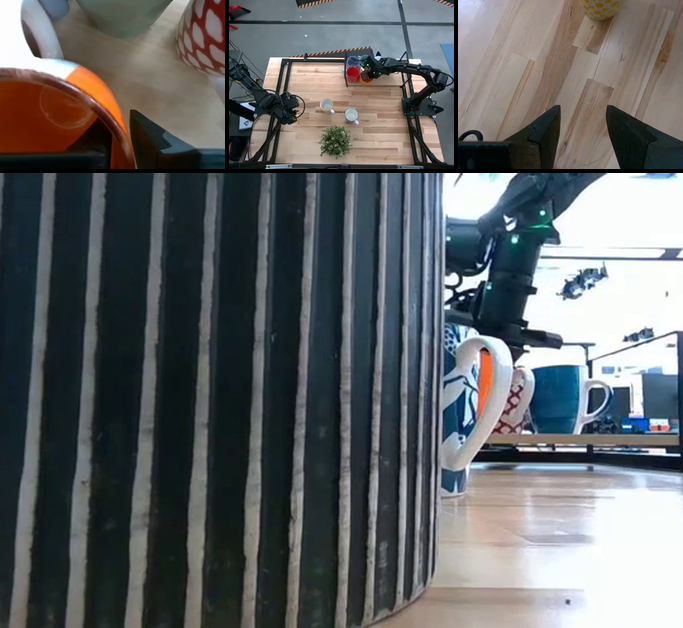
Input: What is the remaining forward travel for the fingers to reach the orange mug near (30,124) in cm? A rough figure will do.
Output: 1 centimeter from the fingertips.
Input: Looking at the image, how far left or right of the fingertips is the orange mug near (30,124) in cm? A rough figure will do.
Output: Approximately 7 centimeters to the left.
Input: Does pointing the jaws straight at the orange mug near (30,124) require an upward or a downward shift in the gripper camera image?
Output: Down in the wrist-cam view.
